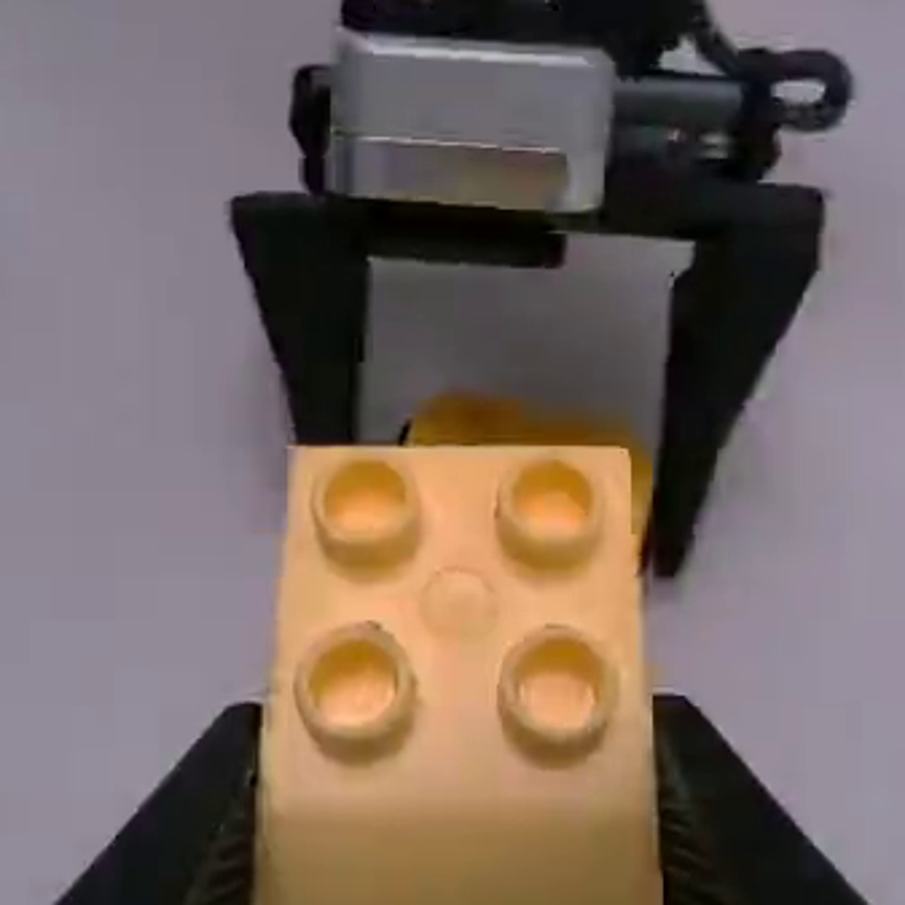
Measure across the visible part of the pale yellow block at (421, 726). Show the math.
True size ≈ 3.2 cm
Edge pixels: (264, 726), (651, 726)
Apparent size = 651 - 264 = 387 px
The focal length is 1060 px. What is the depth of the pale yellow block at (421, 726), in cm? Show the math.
Depth = focal length × true size / apparent size = 1060 × 3.2 / 387 = 8.8 cm
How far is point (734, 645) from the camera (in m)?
0.239
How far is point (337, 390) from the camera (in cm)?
22.3
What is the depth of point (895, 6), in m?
0.430
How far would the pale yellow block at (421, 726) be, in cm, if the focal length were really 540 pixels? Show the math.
Depth = focal length × true size / apparent size = 540 × 3.2 / 387 = 4.5 cm
